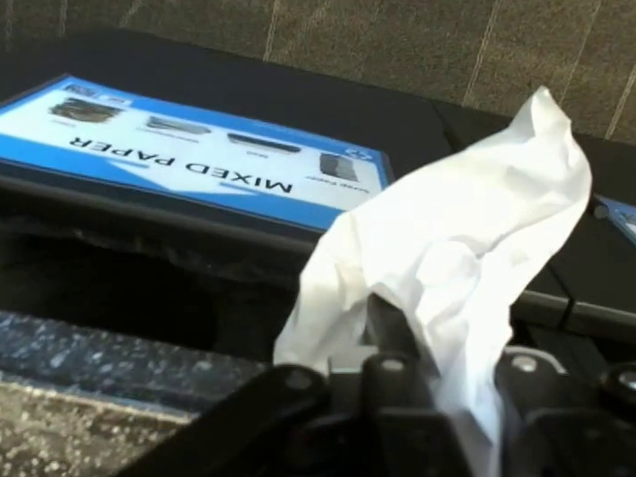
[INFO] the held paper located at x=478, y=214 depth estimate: 0.151 m
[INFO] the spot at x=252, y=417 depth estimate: 0.111 m
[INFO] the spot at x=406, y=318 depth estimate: 0.142 m
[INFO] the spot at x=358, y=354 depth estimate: 0.136 m
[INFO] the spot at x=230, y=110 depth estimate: 0.600 m
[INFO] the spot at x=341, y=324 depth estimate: 0.154 m
